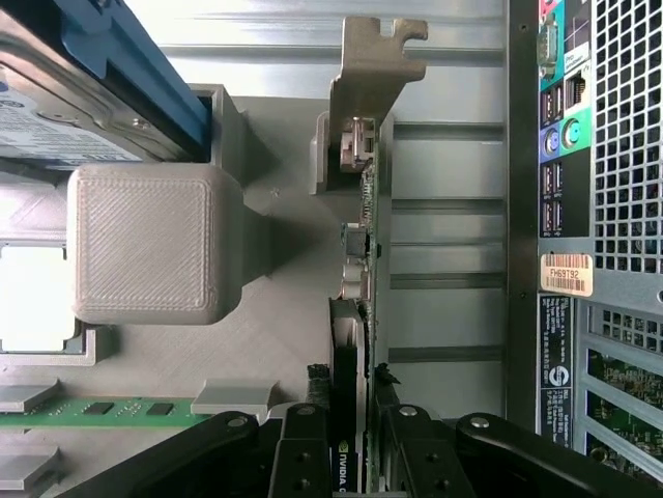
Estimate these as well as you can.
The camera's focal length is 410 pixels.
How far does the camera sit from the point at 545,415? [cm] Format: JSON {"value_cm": 20.7}
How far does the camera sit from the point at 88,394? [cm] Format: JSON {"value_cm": 20.8}
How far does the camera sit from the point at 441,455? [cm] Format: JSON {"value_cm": 8.2}
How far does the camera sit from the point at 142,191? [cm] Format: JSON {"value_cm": 7.1}
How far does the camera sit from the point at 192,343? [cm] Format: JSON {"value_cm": 21.0}
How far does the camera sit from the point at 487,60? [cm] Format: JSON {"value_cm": 21.8}
